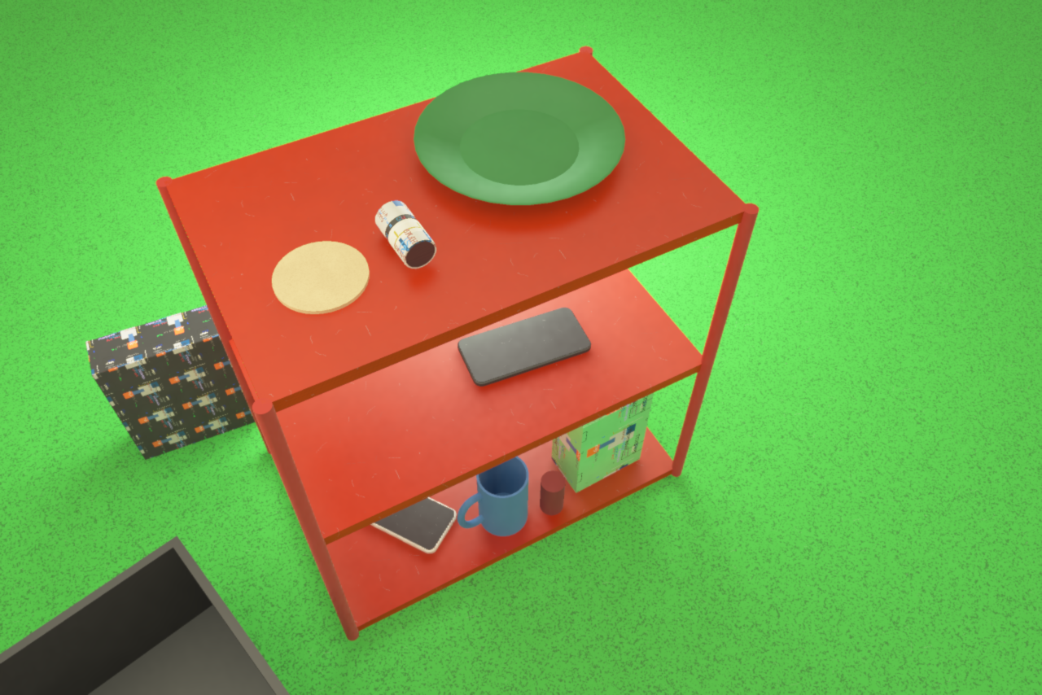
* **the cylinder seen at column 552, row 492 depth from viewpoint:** 1139 mm
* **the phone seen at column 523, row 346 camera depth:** 1047 mm
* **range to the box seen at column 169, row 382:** 1161 mm
